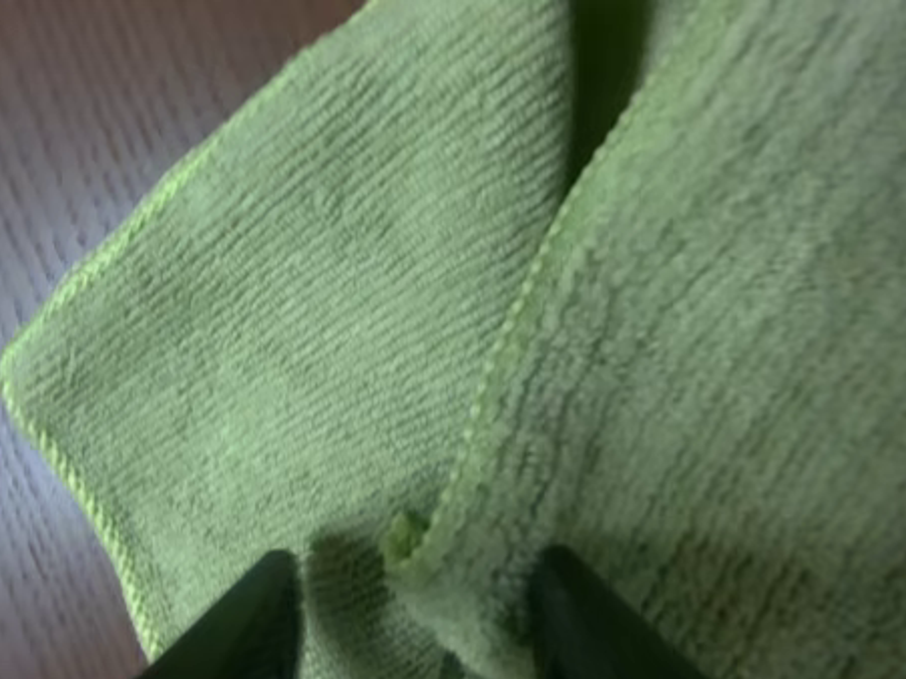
In the robot's wrist image, does the tool tip move up or down to aim at the cloth @ 459,332? Reply in plain English.
Answer: Move the hand up.
Which direction and how far sideways to align the fingertips with the cloth @ 459,332? Reply in plain English.
Answer: Probably 0.7 centimeters right.
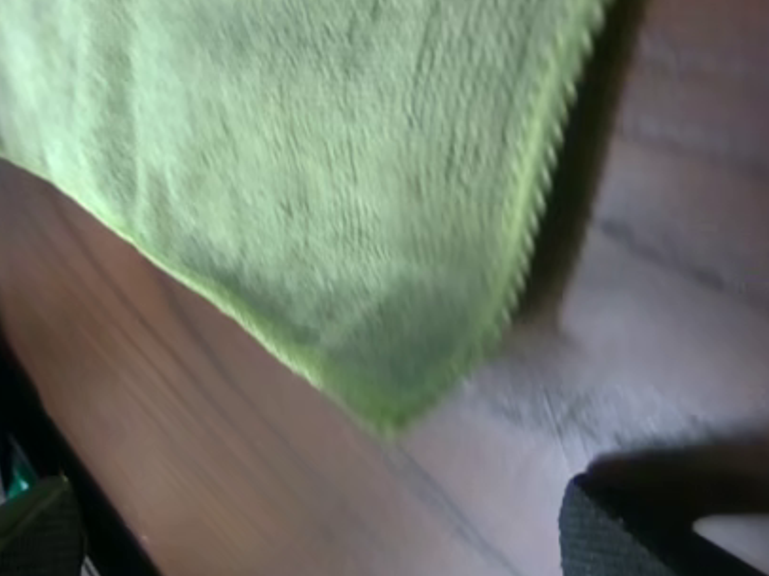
In the robot's wrist image, does the tool tip move up or down to aim at the cloth @ 292,114? Reply in plain English.
Answer: Move the hand up.
Which direction and how far sideways to align the fingertips with the cloth @ 292,114? Reply in plain English.
Answer: Probably 0.5 centimeters left.
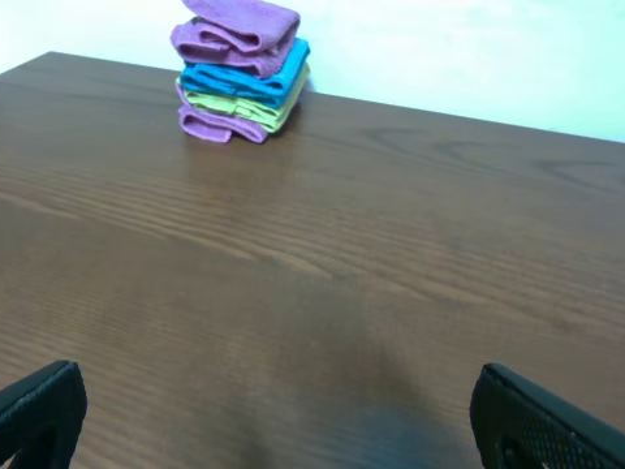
In the robot's wrist image, does the tool tip move up or down to aim at the cloth @ 207,78? Reply in plain English.
Answer: Move the hand up.
Which direction and how far sideways to align the fingertips with the cloth @ 207,78? Reply in plain English.
Answer: Probably 7.2 centimeters left.
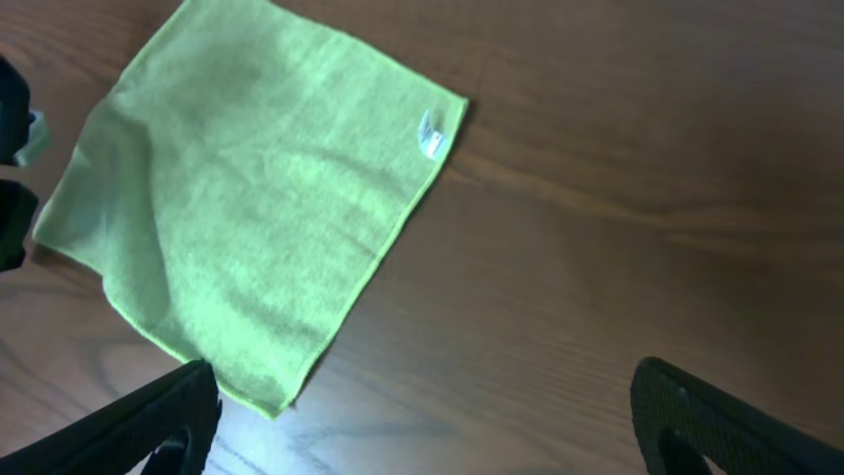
Which direction and how far sideways to align the fingertips with the tag @ 429,136? Reply in plain English.
Answer: Probably 0.7 centimeters right.
